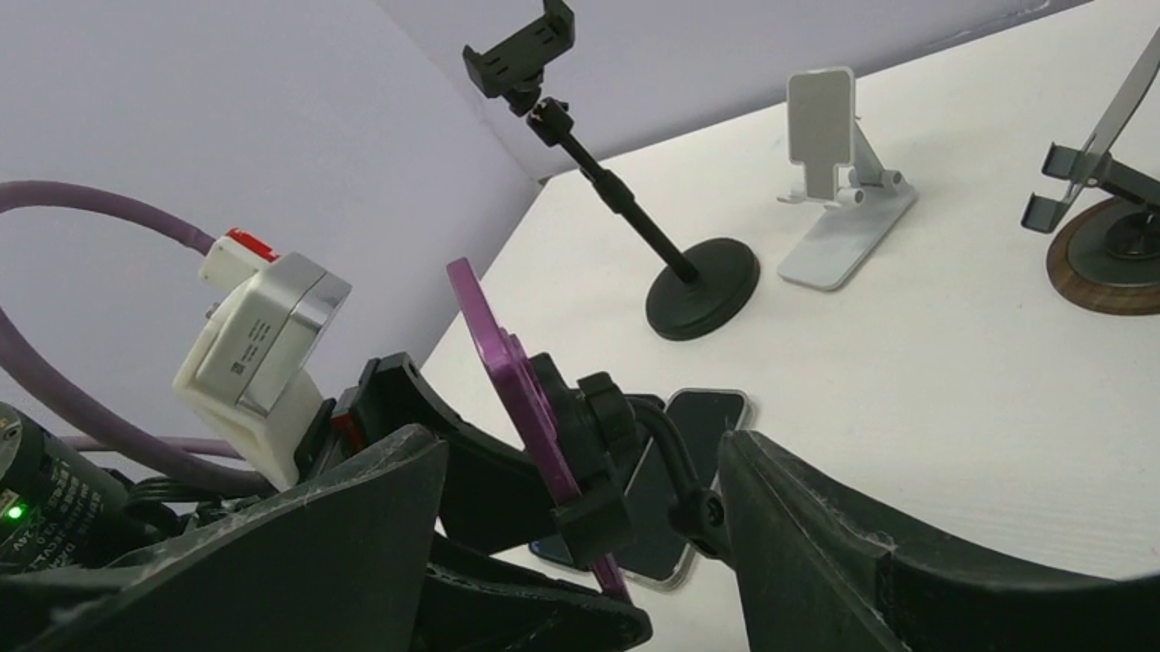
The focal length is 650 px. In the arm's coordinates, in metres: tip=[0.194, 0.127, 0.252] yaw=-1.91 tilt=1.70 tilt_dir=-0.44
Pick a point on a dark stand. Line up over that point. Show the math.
Dark stand: pixel (705, 286)
Where the gripper would land: below the picture
Gap right in the picture ≈ -0.049 m
Gap up in the picture ≈ 0.374 m
Picture right, in the arm's axes = (cos(yaw), sin(yaw)) = (cos(-1.91), sin(-1.91)) = (-0.333, -0.943)
Picture up, in the arm's axes = (-sin(yaw), cos(yaw)) = (0.943, -0.333)
Move = gap right × picture right + gap up × picture up = -0.049 × (-0.333, -0.943) + 0.374 × (0.943, -0.333) = (0.369, -0.078) m
Goal = tip + move = (0.194, 0.127) + (0.369, -0.078) = (0.563, 0.049) m
Length of the move = √(0.369² + (-0.078)²) = 0.377 m
Lined up before the move (within 0.02 m)? 0.377 ≥ 0.02, so no
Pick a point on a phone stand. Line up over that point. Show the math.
Phone stand: pixel (819, 89)
Where the gripper would land: below the picture
Gap right in the picture ≈ 0.104 m
Gap up in the picture ≈ 0.376 m
Picture right, in the arm's axes = (cos(yaw), sin(yaw)) = (cos(-1.91), sin(-1.91)) = (-0.333, -0.943)
Picture up, in the arm's axes = (-sin(yaw), cos(yaw)) = (0.943, -0.333)
Move = gap right × picture right + gap up × picture up = 0.104 × (-0.333, -0.943) + 0.376 × (0.943, -0.333) = (0.320, -0.223) m
Goal = tip + move = (0.194, 0.127) + (0.320, -0.223) = (0.514, -0.096) m
Length of the move = √(0.320² + (-0.223)²) = 0.390 m
Lined up before the move (within 0.02 m)? 0.390 ≥ 0.02, so no
